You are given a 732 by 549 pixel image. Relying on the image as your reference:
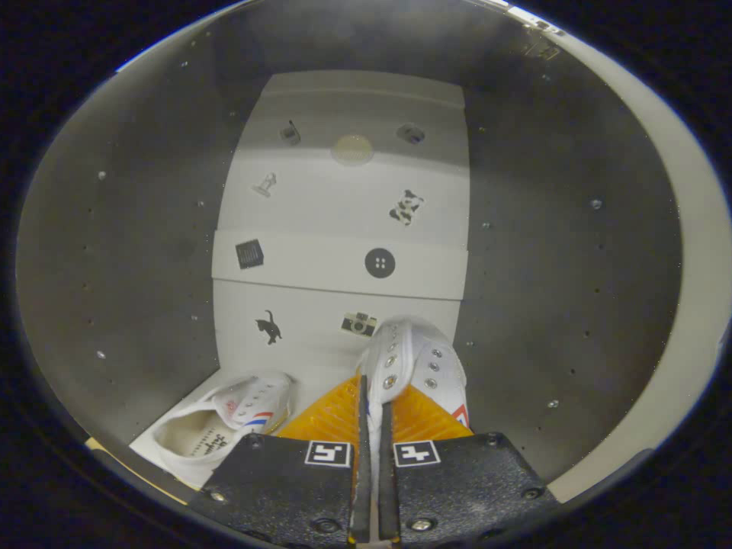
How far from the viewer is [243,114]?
28.1cm

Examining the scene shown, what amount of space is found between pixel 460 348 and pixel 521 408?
0.464ft

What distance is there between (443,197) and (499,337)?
0.215 m

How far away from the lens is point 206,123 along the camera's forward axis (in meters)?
0.205

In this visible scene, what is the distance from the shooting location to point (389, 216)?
310 mm

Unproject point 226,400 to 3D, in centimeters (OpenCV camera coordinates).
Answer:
(-13.6, 13.8, 18.4)

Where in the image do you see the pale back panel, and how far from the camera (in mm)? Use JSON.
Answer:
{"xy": [338, 213], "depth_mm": 309}

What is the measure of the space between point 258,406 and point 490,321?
0.253 m

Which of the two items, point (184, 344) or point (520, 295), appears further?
point (184, 344)

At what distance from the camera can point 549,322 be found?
140 millimetres

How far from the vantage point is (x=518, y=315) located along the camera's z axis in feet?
0.591

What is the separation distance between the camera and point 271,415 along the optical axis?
0.634ft

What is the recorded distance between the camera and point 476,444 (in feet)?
0.198

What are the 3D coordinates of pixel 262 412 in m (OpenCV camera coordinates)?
(-0.100, 0.148, 0.188)

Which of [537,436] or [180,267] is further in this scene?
[180,267]

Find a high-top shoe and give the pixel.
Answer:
[417, 365]

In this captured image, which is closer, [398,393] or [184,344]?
[398,393]

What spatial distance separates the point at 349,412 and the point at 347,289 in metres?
0.219

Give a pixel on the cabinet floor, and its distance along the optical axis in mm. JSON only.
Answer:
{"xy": [324, 378], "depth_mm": 320}

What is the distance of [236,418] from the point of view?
6.58 inches

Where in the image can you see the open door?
(701, 252)
